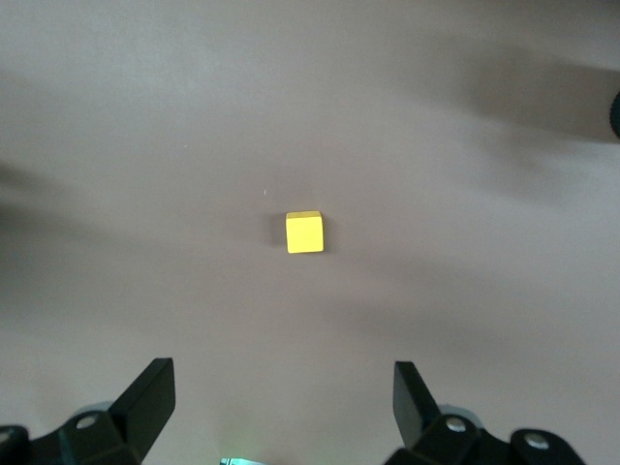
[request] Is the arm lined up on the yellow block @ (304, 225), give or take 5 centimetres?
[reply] yes
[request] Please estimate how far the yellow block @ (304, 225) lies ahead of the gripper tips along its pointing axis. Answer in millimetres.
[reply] 359
